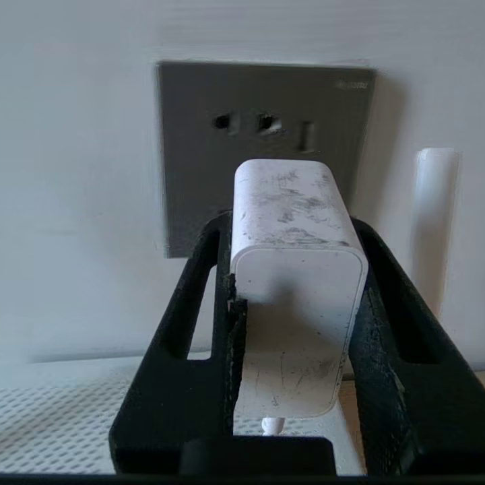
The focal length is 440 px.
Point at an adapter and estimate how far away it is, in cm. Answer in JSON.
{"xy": [293, 270], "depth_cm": 9.5}
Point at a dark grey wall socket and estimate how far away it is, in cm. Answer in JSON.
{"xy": [262, 135], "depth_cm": 18.7}
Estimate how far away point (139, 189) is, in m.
0.205
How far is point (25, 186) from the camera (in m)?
0.199
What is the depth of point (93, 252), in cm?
22.2
